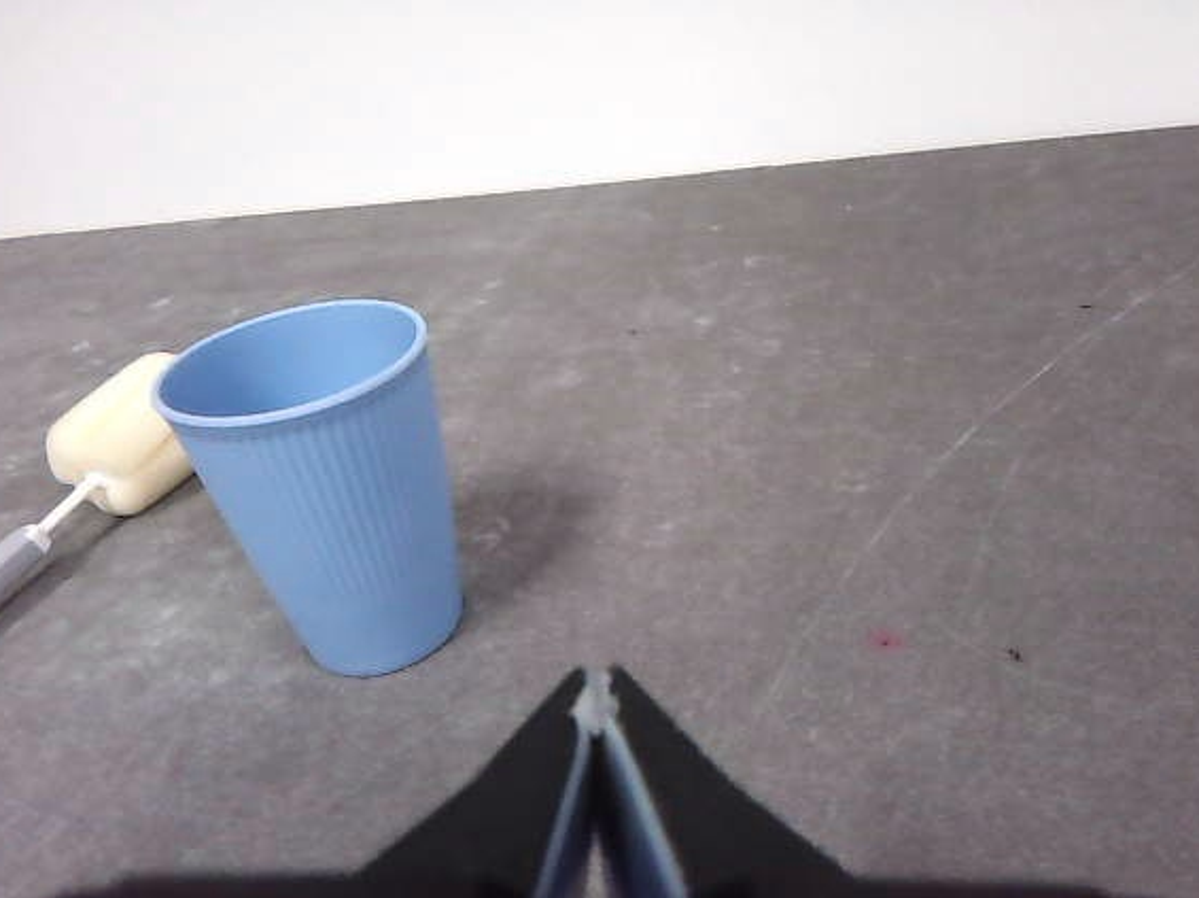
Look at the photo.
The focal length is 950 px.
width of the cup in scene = 0.065 m
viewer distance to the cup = 0.240 m
